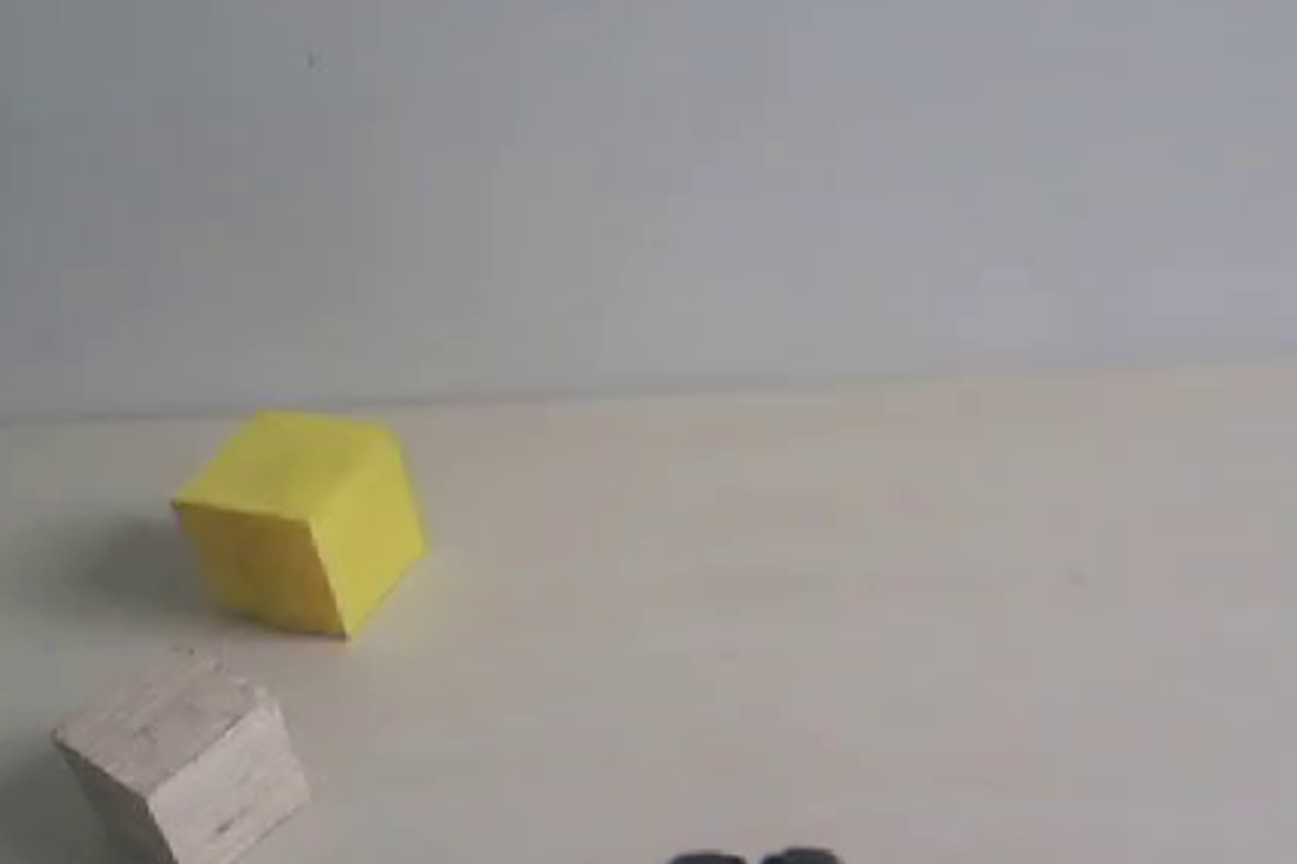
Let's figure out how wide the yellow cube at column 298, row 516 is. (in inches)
3.7 in wide.

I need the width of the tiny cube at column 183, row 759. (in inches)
About 2.6 in across.

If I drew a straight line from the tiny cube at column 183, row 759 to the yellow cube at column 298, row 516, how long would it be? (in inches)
~4.2 in

